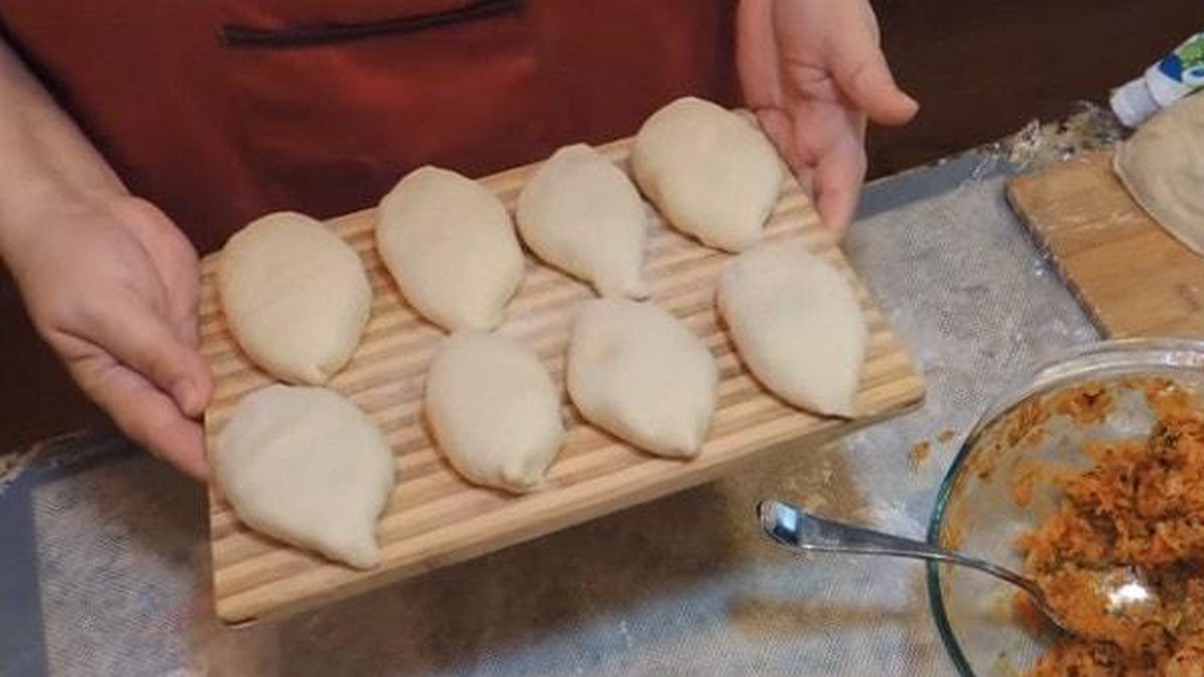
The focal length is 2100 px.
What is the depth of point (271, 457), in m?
0.797
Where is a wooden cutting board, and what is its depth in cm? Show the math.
Location: (582, 461)
Endpoints: (213, 510), (879, 316)
Size in the image = sqrt((879 - 213)^2 + (510 - 316)^2) = 694 px
True size: about 26.7 cm
Distance from the camera = focal length * true size / size in the image = 2100 * 26.7 / 694 = 80.8 cm
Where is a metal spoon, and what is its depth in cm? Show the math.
Location: (887, 544)
Endpoints: (758, 516), (1154, 605)
Size in the image = sqrt((1154 - 758)^2 + (605 - 516)^2) = 406 px
True size: about 16.1 cm
Distance from the camera = focal length * true size / size in the image = 2100 * 16.1 / 406 = 83.3 cm
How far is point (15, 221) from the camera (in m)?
0.874
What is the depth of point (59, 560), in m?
0.927
